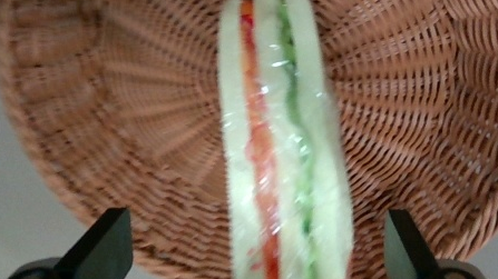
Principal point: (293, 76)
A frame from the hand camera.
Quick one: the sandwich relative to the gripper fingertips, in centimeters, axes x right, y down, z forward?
(0.7, -1.2, 2.1)

